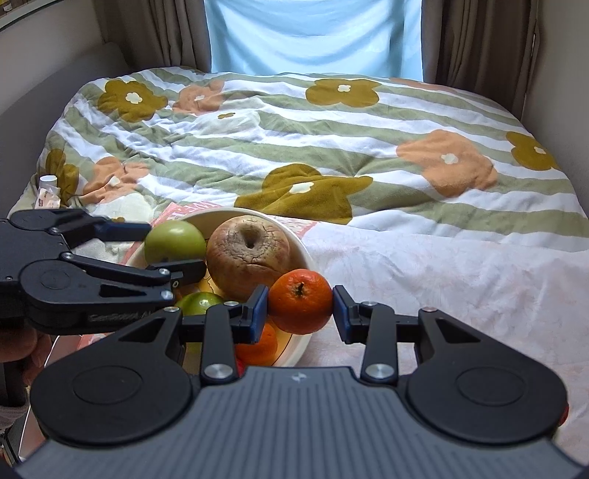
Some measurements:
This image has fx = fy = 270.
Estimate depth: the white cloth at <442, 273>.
0.247 m
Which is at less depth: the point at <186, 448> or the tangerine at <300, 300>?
the point at <186, 448>
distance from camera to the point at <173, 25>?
1.010 m
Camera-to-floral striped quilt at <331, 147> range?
0.704 m
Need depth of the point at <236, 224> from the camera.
0.225 m
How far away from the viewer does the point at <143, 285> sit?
0.134 m
